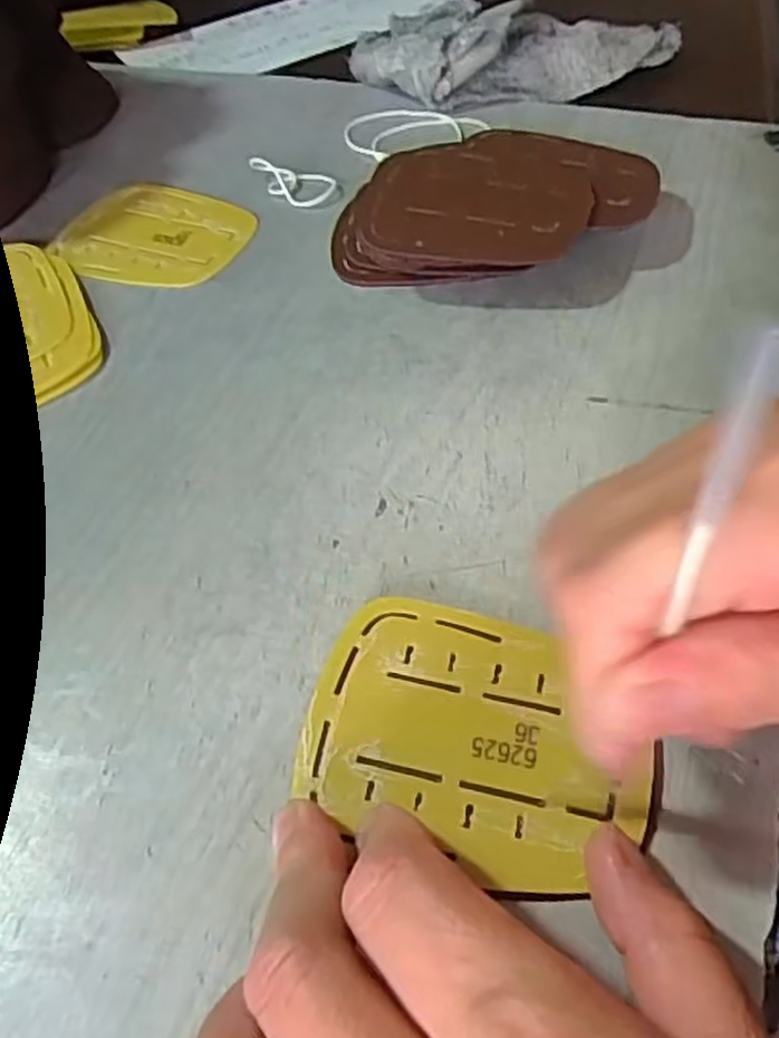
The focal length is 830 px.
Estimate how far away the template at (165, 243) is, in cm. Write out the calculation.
Edges: (46, 249), (257, 220)
Physical span ≈ 9.5 cm
Span in the image = √((257 − 46)² + (249 − 220)²) = 213 px
Distance = focal length × physical span ÷ span in the image = 830 × 9.5 ÷ 213 = 37.0 cm
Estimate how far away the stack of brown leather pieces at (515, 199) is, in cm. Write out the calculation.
Edges: (331, 238), (659, 172)
Physical span ≈ 13.7 cm
Span in the image = √((659 − 331)² + (238 − 172)²) = 335 px
Distance = focal length × physical span ÷ span in the image = 830 × 13.7 ÷ 335 = 33.9 cm
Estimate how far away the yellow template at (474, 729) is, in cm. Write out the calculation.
Edges: (314, 685), (650, 825)
Physical span ≈ 9.1 cm
Span in the image = √((650 − 314)² + (825 − 685)²) = 364 px
Distance = focal length × physical span ÷ span in the image = 830 × 9.1 ÷ 364 = 20.8 cm
